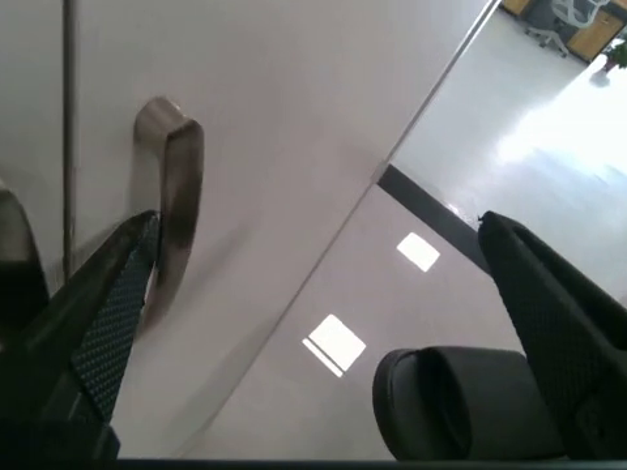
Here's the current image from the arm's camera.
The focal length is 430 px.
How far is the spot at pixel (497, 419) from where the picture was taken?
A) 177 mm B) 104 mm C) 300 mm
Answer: C
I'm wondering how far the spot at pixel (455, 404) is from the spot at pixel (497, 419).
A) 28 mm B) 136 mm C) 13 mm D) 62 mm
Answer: A
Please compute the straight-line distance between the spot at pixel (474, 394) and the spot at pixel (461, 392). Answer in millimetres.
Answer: 9 mm
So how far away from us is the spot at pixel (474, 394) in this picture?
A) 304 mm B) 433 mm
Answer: A
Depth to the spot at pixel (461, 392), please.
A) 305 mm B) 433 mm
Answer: A
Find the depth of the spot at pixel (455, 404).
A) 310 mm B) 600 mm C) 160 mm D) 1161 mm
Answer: A
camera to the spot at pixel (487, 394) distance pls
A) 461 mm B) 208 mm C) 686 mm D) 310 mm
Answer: D
